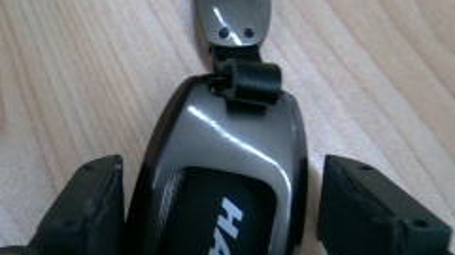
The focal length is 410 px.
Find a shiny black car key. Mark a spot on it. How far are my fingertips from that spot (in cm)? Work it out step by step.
Where the fingertips would meet: at (220, 186), depth ~ 11.2 cm
Shiny black car key: at (218, 206), depth ~ 8.1 cm
Forward = object depth - fingertip depth = 8.1 - 11.2 = -3.1 cm
Right of the fingertips ~ -0.3 cm
Down from the fingertips ~ 0.2 cm
Straight-line distance = sqrt(forward**2 + right**2 + down**2) = sqrt((-3.1)**2 + (-0.3)**2 + 0.2**2) = 3.1 cm
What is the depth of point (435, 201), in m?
0.111
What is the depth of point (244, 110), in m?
0.082
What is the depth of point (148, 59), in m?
0.117
